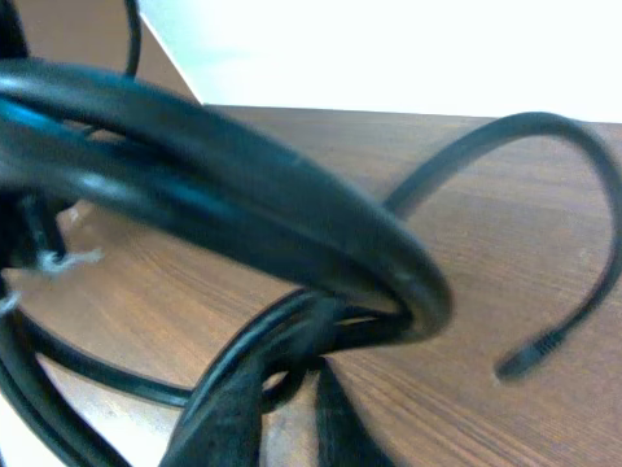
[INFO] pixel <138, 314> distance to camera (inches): 24
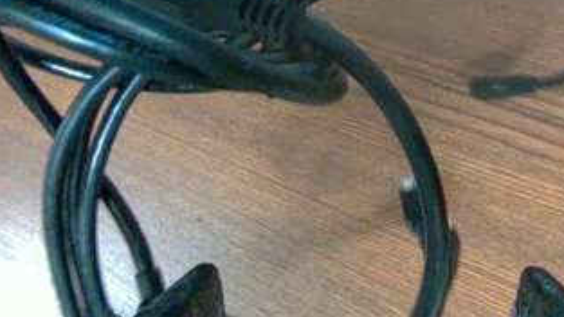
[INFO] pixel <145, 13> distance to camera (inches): 4
